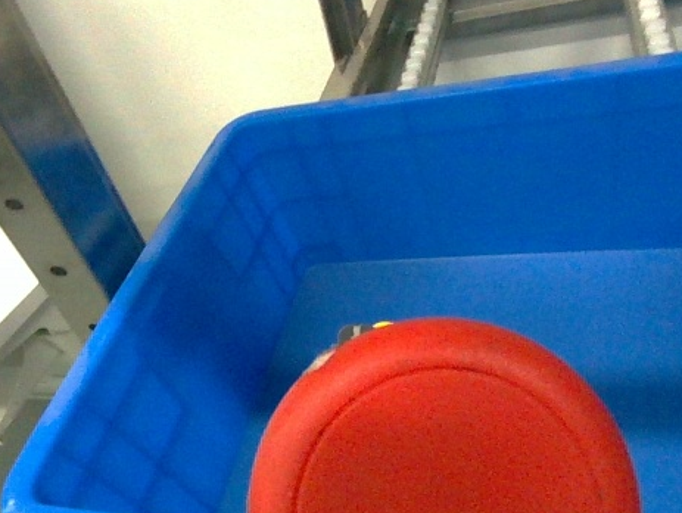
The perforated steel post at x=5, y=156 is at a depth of 348 mm.
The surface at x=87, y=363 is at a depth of 320 mm.
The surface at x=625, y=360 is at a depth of 398 mm.
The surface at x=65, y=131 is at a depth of 376 mm.
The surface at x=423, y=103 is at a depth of 412 mm.
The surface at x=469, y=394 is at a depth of 60 mm.
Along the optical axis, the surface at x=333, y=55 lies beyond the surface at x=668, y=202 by 476 mm.
